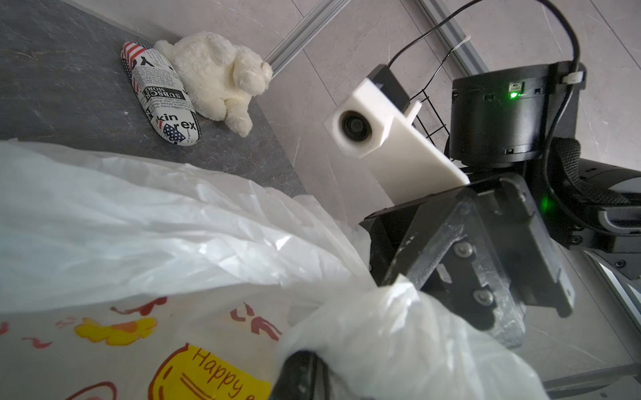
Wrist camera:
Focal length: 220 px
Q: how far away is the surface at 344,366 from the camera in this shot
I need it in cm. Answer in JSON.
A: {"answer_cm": 6.4}
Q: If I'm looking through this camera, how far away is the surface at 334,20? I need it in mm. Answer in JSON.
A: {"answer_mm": 588}
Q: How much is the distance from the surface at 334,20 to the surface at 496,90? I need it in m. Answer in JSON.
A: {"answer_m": 0.576}
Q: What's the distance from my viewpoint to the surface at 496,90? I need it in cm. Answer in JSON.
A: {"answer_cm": 14.5}
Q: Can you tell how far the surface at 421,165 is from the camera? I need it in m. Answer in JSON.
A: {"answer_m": 0.126}
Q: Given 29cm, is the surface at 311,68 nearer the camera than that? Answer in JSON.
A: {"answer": false}
